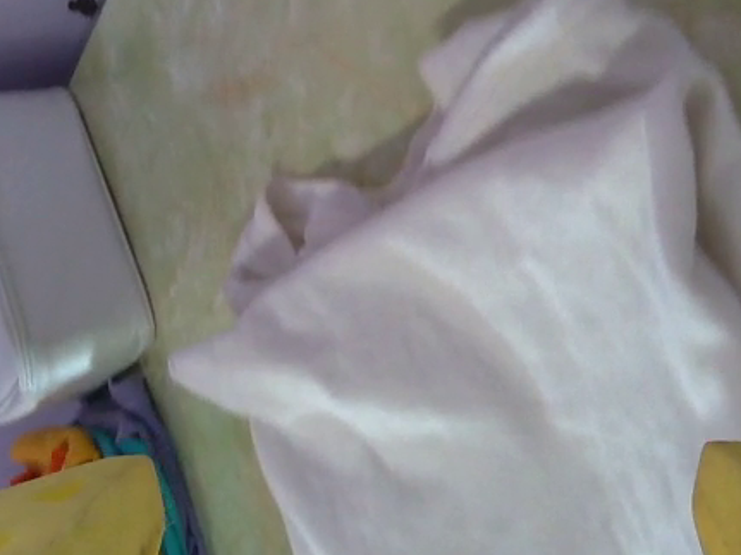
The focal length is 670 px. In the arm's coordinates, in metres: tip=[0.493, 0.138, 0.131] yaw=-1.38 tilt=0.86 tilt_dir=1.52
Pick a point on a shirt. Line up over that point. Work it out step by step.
Shirt: pixel (532, 373)
Going straight down, the gripper lands at: (686, 327)
Gap right in the picture: about -0.051 m
Gap up in the picture: about -0.034 m
Picture right, in the arm's axes = (cos(yaw), sin(yaw)) = (cos(-1.38), sin(-1.38)) = (0.190, -0.982)
Picture up, in the arm's axes = (-sin(yaw), cos(yaw)) = (0.982, 0.190)
Move = gap right * picture right + gap up * picture up = -0.051 * (0.190, -0.982) + (-0.034) * (0.982, 0.190) = (-0.043, 0.044) m
Target = tip + move = (0.493, 0.138) + (-0.043, 0.044) = (0.450, 0.182) m
Distance to move = sqrt((-0.043)^2 + 0.044^2) = 0.062 m
Already lined up (within 0.02 m)? 0.062 >= 0.02, so no
